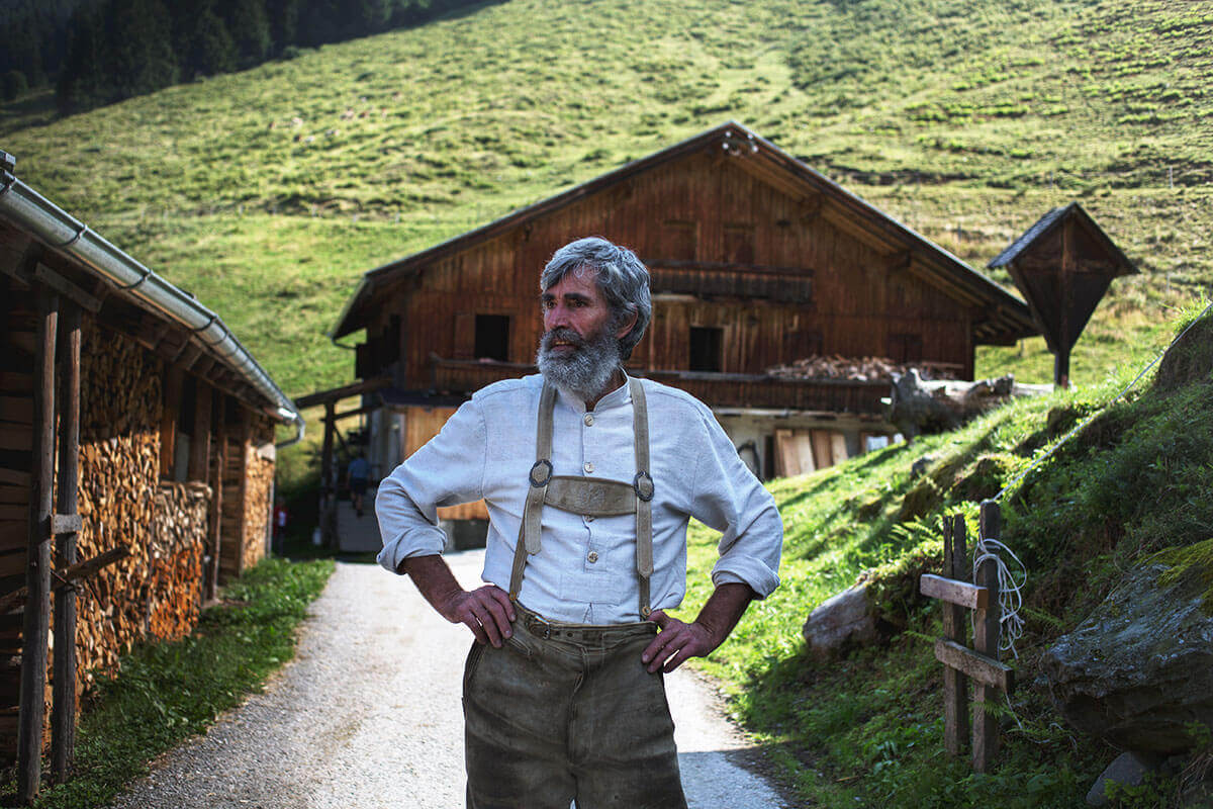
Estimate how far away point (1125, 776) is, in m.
4.020
